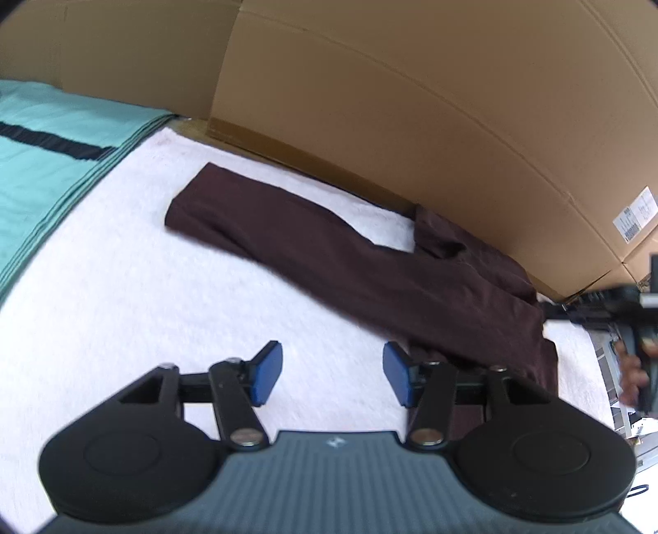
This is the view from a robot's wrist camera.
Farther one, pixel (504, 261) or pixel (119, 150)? Pixel (504, 261)
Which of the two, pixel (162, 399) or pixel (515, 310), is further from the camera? Pixel (515, 310)
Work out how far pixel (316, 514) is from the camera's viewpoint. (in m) About 0.038 m
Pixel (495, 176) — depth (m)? About 0.324 m
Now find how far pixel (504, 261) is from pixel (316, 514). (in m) About 0.403 m
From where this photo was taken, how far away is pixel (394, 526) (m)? About 0.035 m
